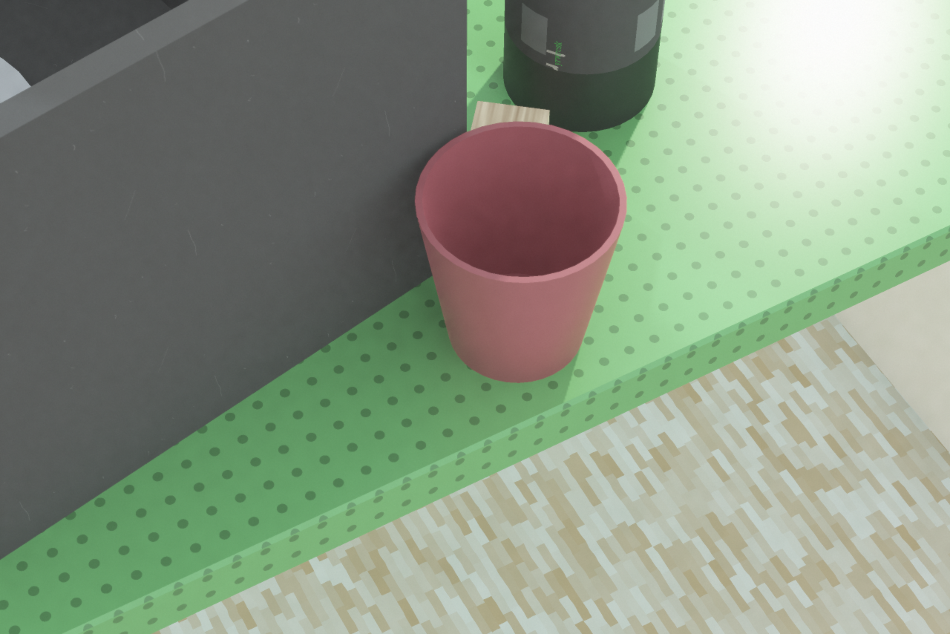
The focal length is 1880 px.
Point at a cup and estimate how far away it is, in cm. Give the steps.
Pixel: (519, 229)
Edge pixels: (464, 362), (548, 124)
Size in the image = √((548 − 464)² + (362 − 124)²) = 252 px
Real size ≈ 11.1 cm
Depth = focal length × real size / size in the image = 1880 × 11.1 / 252 = 82.8 cm
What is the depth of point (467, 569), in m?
1.623
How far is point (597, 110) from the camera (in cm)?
90.3
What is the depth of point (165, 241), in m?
0.709
